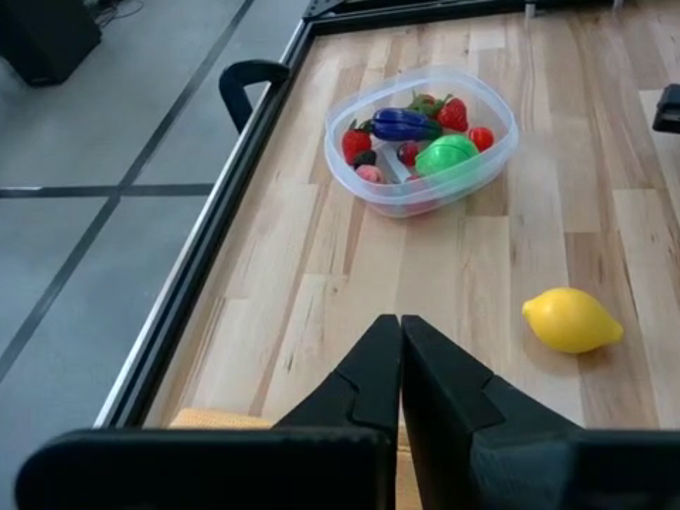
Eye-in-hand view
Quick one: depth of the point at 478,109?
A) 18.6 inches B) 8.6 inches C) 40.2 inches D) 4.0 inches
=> A
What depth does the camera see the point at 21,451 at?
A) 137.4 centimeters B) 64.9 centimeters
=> A
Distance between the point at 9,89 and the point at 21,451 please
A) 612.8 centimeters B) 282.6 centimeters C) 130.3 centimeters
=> B
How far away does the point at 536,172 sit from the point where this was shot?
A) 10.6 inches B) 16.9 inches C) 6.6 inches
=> B
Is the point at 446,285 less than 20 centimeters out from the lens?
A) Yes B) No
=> B
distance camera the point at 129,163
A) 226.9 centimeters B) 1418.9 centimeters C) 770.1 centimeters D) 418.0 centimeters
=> A
